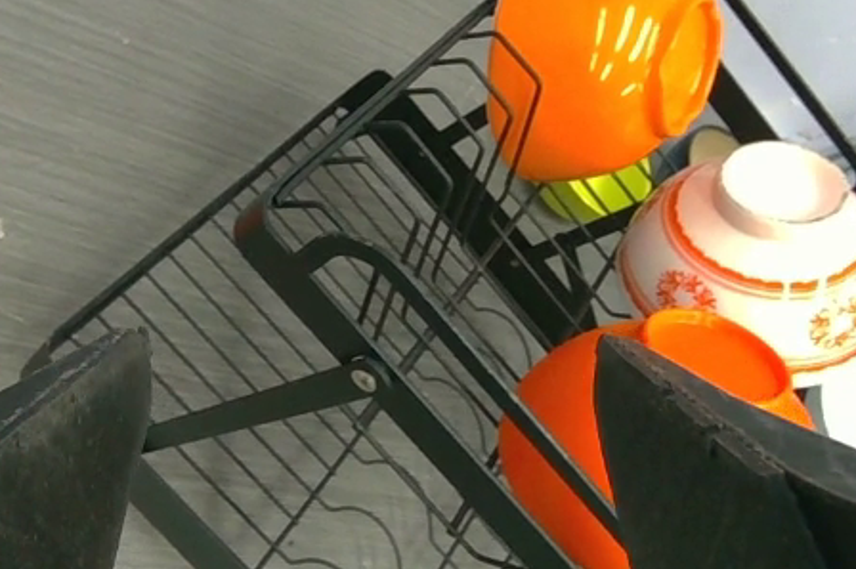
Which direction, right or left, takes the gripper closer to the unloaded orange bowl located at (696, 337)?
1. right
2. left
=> 1. right
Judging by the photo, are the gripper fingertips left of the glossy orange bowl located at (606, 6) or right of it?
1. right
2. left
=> 2. left
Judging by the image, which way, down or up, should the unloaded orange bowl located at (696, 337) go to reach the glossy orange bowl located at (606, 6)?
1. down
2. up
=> 2. up
